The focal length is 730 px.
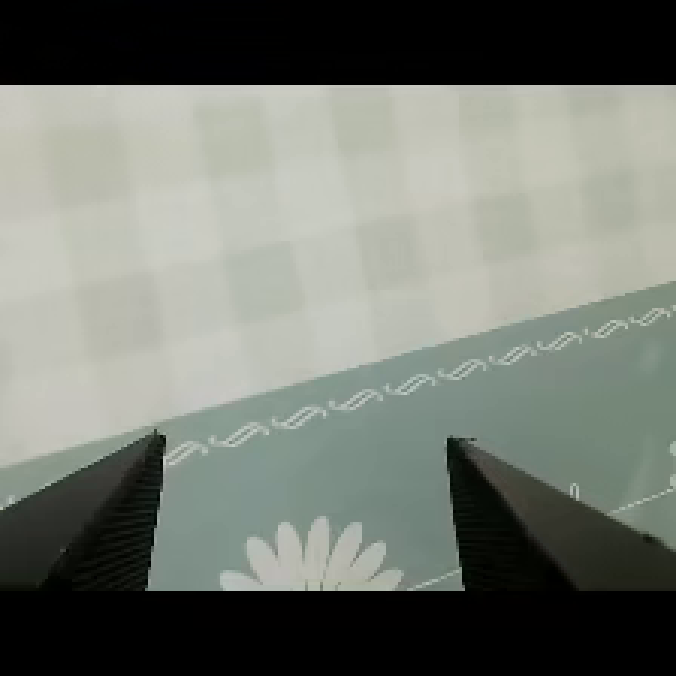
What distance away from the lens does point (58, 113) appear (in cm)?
36.3

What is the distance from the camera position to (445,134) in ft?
1.396

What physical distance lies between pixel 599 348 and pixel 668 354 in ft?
0.179

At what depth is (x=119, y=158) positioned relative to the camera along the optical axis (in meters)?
0.372

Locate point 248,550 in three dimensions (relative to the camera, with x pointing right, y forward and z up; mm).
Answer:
(-36, 395, -109)

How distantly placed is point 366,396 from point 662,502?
22.0 cm

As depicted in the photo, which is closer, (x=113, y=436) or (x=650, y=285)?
(x=113, y=436)

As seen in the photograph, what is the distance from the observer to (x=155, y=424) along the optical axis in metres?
0.379

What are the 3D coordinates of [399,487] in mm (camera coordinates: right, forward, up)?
(49, 421, -80)

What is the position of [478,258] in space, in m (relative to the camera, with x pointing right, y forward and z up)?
(0.098, 0.434, 0.055)

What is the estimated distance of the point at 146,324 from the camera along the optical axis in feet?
1.238

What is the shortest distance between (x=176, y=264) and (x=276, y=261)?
54 mm

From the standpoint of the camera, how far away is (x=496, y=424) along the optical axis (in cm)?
43.9

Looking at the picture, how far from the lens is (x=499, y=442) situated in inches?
17.32

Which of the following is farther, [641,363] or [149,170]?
[641,363]

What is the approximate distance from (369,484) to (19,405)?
19.3 cm

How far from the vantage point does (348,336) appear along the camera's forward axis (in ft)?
1.347

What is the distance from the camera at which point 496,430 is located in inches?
17.30

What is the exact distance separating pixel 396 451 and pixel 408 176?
6.27 inches

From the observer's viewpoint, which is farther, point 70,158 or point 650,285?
point 650,285

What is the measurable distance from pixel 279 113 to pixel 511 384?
21.1 cm
